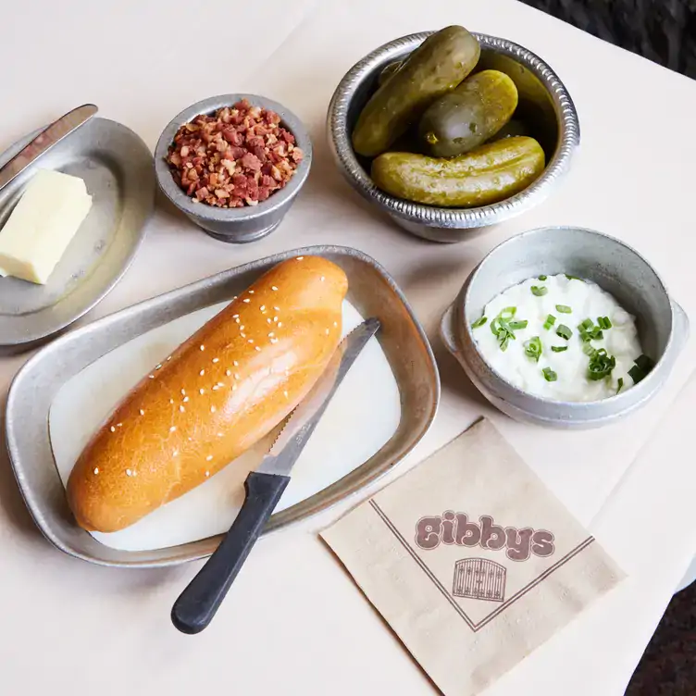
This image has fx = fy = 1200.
### real length of the sesame seed bun seen at (211, 395)? No need to be exact.
Probably 8 inches.

### how far between the cottage cheese seen at (575, 354) and the green pickle seen at (462, 173)
No need to be exact.
Looks like 5 inches.

### Can you estimate how wide the small metal bowl seen at (530, 109) actually is? No need to be exact.
Around 6 inches, I'd say.

### In the real world, how wide is the sesame seed bun seen at (211, 395)? No need to be exact.
Best guess: 3 inches.

